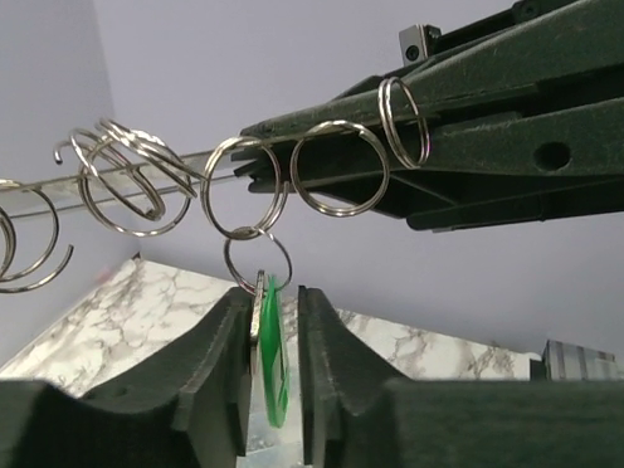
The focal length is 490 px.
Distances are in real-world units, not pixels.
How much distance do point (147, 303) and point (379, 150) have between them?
0.765 metres

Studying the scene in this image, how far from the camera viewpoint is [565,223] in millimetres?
662

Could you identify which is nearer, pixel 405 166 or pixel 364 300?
pixel 405 166

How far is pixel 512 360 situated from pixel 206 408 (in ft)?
2.429

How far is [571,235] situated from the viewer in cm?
66.7

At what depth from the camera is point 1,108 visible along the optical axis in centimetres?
62.3

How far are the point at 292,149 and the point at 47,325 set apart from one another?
78.2cm

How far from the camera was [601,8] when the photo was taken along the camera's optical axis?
0.411 feet

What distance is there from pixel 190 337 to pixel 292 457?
1.716ft

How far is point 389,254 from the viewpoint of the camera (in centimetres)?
77.9

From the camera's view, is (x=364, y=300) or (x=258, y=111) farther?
(x=364, y=300)

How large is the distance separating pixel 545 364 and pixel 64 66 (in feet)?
2.730

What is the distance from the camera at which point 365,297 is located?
0.831m

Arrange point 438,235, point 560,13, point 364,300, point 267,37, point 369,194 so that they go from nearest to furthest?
point 560,13, point 369,194, point 267,37, point 438,235, point 364,300

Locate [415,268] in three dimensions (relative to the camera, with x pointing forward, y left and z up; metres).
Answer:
(0.775, -0.162, -0.054)

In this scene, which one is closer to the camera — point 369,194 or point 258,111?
point 369,194

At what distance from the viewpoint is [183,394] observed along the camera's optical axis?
0.070 meters

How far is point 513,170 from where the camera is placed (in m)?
0.135

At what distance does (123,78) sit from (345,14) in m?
0.382

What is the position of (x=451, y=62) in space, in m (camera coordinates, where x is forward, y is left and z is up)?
(0.132, -0.037, 0.046)

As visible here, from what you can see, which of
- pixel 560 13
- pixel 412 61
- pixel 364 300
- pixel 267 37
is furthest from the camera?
pixel 364 300

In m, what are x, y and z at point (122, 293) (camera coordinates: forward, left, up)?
(0.844, 0.328, -0.104)

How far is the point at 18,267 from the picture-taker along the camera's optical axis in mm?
696
